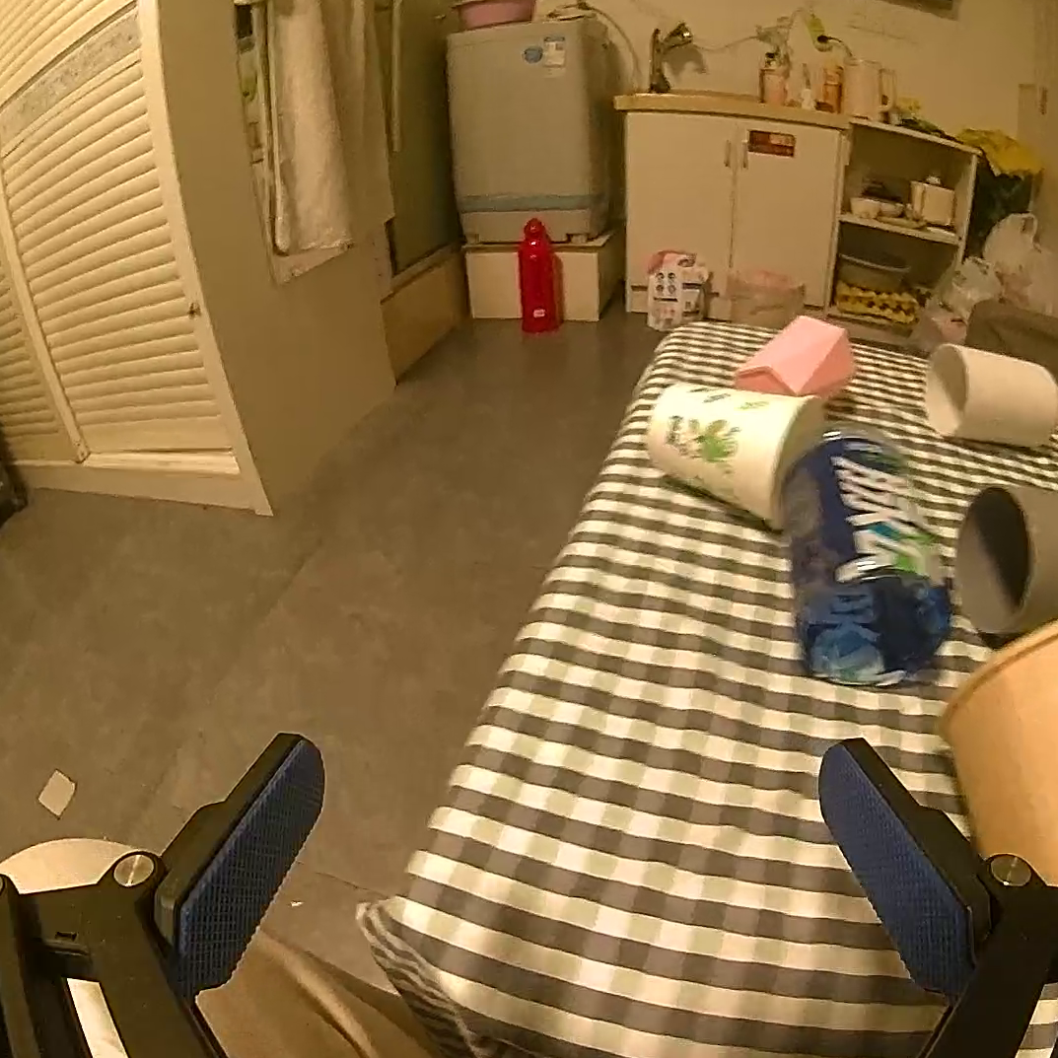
- Sliding the white cup at pixel (731, 444) away from the grey cup at pixel (1037, 555)? Push it right or left, as the camera sees it?
[A] left
[B] right
- A
- If the grey cup at pixel (1037, 555) were turned to face away from the white cup at pixel (731, 444), which way would it face in the image, right or left?
[A] left
[B] right
- B
